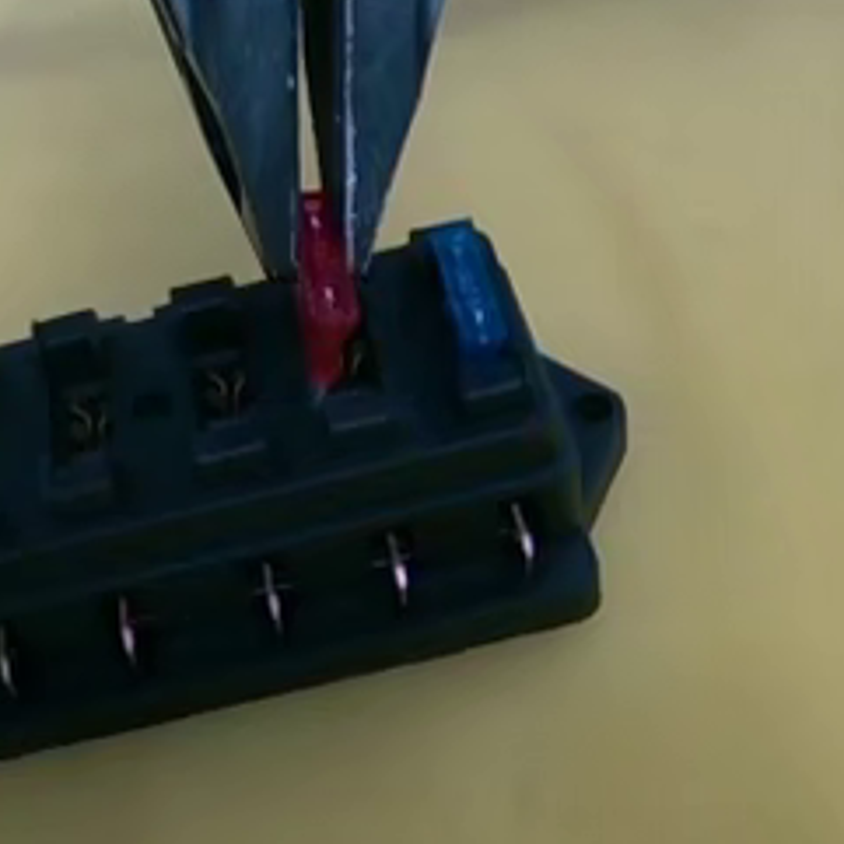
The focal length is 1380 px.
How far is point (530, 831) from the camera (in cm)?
14.7
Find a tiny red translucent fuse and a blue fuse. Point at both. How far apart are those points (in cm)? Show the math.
Tiny red translucent fuse: at (327, 327), depth ≈ 15.1 cm
Blue fuse: at (478, 292), depth ≈ 14.9 cm
Gap across the image ≈ 1.7 cm
Depth gap = 15.1 - 14.9 = 0.2 cm
Distance = sqrt(gap across the image^2 + depth gap^2) = sqrt(1.7^2 + 0.2^2) = 1.7 cm
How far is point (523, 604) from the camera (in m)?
0.156
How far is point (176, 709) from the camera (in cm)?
15.8
